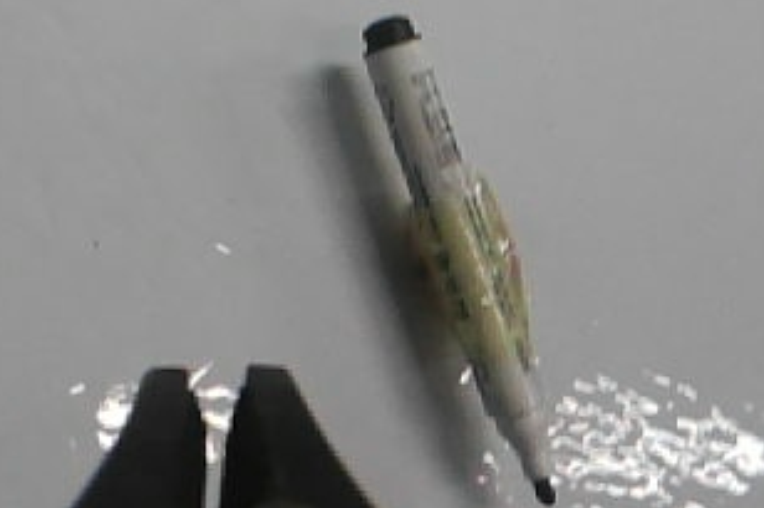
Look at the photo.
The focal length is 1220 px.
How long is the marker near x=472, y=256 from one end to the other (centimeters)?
11.6 centimeters
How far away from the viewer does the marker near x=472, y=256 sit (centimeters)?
30.3 centimeters
